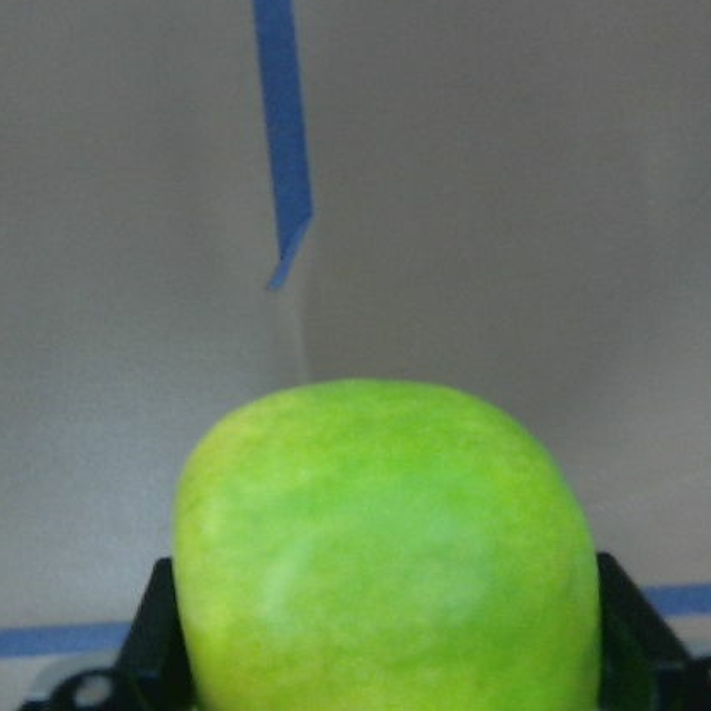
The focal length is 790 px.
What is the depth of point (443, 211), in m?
0.241
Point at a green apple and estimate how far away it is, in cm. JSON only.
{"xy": [388, 560], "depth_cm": 16.0}
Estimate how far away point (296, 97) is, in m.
0.236
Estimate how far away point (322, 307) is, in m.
0.249
